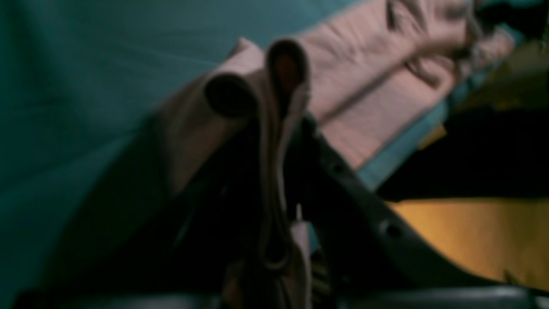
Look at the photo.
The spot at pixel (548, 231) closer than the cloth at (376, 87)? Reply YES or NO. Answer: NO.
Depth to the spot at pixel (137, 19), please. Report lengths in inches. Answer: 8 in.
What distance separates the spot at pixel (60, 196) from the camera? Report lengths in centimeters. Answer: 17 cm.
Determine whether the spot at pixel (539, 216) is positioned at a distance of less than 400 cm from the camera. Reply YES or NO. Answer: YES.
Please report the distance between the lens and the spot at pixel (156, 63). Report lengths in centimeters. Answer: 20 cm.
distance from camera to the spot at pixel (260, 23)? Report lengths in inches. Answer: 10 in.
